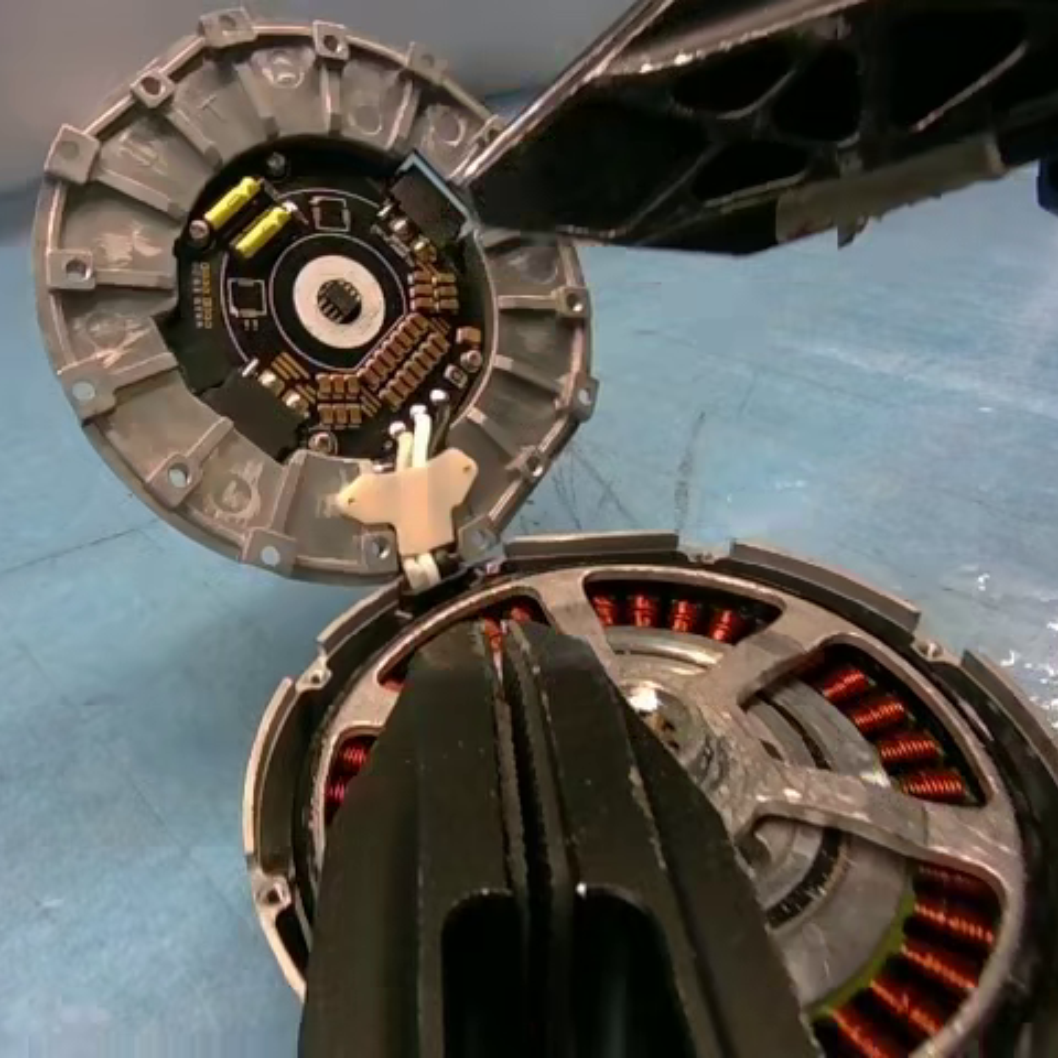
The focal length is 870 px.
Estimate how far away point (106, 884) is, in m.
0.167
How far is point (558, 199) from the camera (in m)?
0.096
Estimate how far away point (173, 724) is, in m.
0.198
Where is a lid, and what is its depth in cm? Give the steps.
Pixel: (270, 303)
Opposite edges: (135, 77), (495, 537)
Apparent size = √((495 − 135)² + (537 − 77)²) = 584 px
Physical size ≈ 8.3 cm
Distance = focal length × physical size ÷ apparent size = 870 × 8.3 ÷ 584 = 12.4 cm
